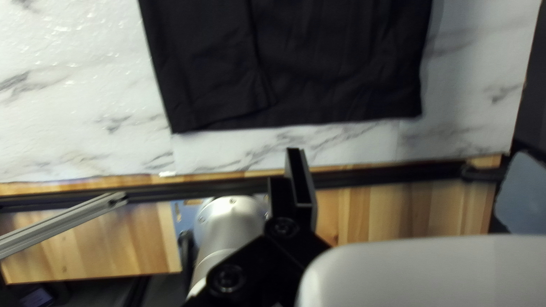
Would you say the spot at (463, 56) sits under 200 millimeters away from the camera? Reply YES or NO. NO.
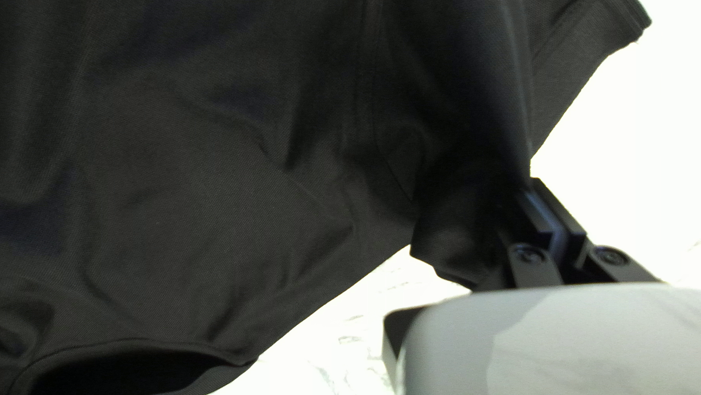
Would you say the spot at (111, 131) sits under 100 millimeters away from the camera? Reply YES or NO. NO.
